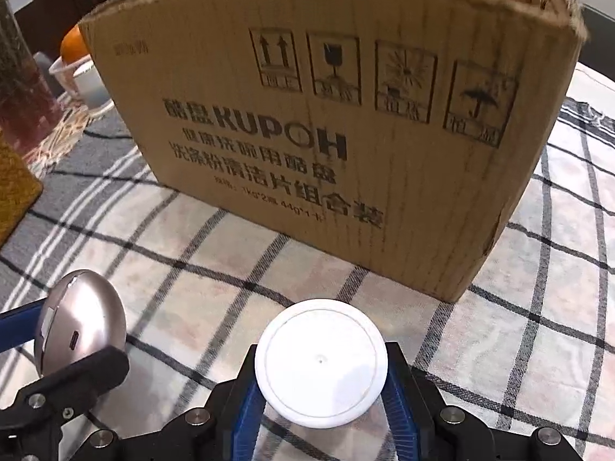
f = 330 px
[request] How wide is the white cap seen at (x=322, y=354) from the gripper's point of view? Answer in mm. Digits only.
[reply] 38
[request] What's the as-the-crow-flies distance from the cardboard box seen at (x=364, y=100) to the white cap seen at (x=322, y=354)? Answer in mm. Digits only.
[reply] 77
